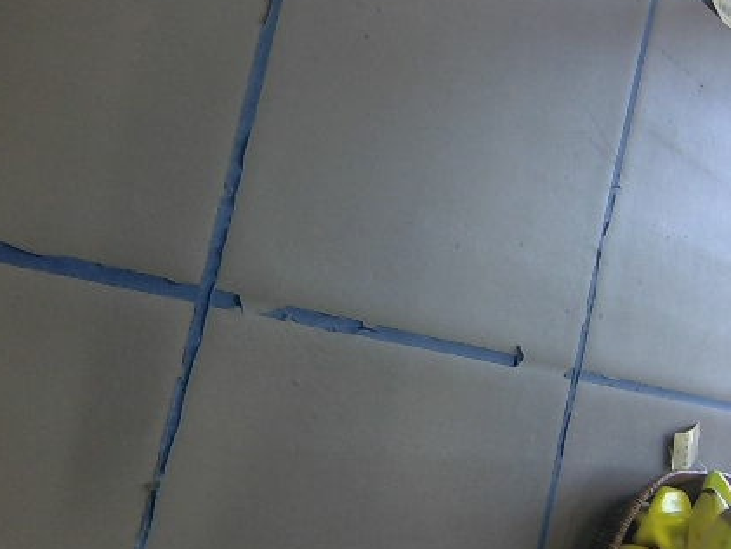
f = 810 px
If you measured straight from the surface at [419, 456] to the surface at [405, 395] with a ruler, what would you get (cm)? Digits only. 5.1
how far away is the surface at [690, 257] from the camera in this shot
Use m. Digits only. 0.853
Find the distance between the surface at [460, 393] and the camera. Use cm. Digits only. 61.9
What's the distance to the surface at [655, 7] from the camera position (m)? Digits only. 0.756
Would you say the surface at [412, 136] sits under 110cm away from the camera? yes
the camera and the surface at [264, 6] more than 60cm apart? no
